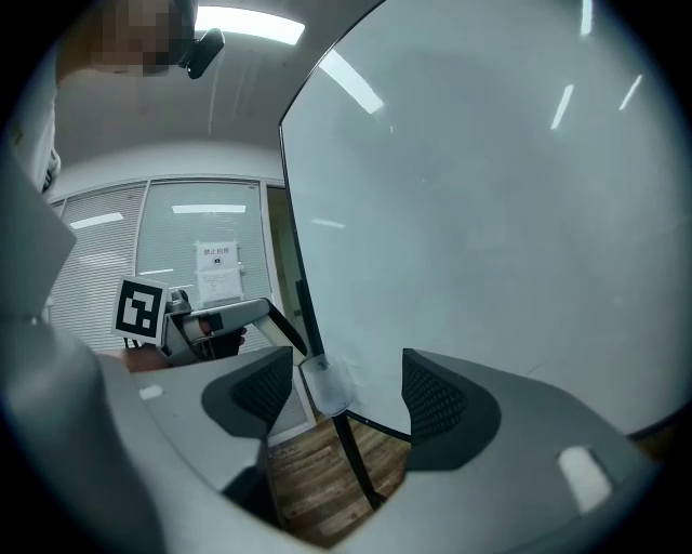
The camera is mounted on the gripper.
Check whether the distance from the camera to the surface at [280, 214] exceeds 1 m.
yes
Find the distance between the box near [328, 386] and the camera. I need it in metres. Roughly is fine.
0.25 m
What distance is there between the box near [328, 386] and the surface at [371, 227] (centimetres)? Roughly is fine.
27 cm
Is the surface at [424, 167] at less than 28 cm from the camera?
yes
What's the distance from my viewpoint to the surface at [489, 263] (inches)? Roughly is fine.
5 in
